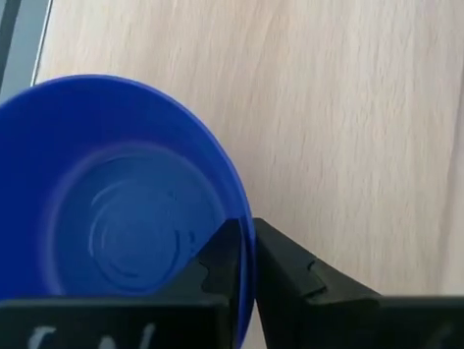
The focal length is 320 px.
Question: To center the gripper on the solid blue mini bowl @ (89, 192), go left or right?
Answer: Left for the solid blue mini bowl @ (89, 192).

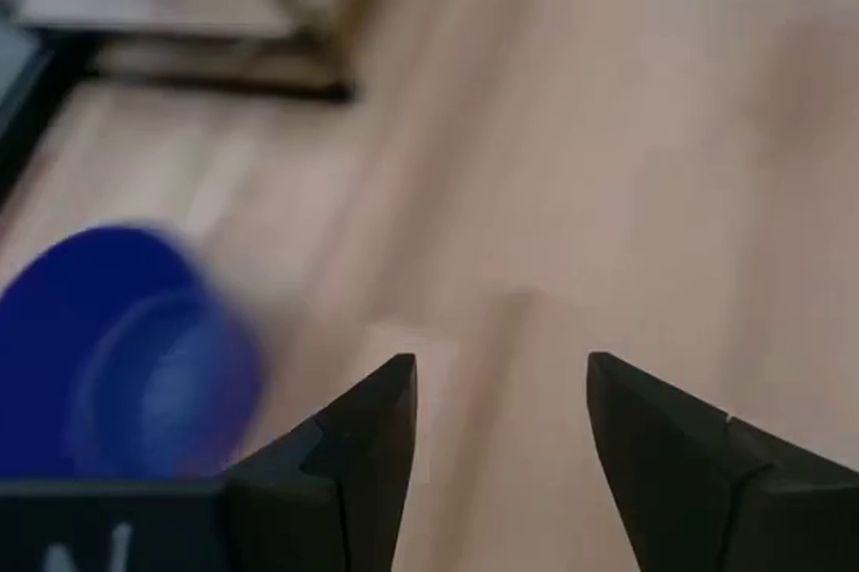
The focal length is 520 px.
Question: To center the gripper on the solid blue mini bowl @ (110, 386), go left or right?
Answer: Left for the solid blue mini bowl @ (110, 386).

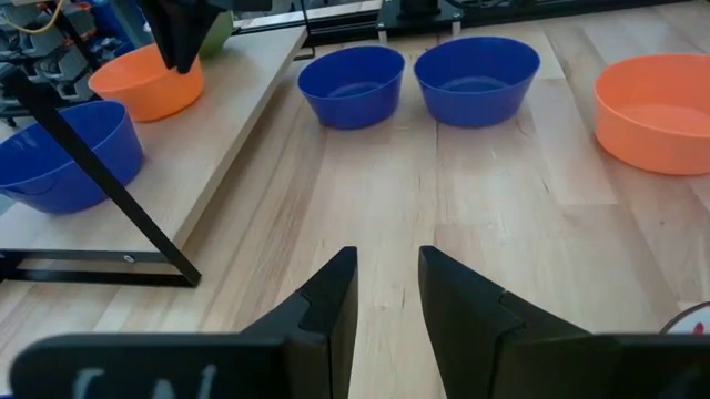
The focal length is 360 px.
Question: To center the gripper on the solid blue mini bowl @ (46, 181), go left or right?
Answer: Left for the solid blue mini bowl @ (46, 181).

